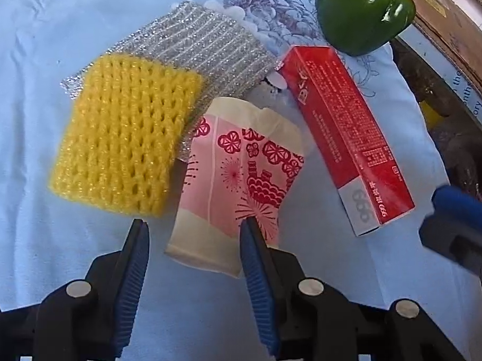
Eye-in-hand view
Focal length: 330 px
Question: Width across the yellow sponge, please.
Answer: It measures about 0.052 metres.

Question: Give me the range from the camera to the red carton.
Answer: 0.178 metres from the camera.

Question: I need the actual distance from the red carton at (362, 165) to the yellow sponge at (133, 108), not the on-screen one.
Answer: Estimated: 0.135 metres.

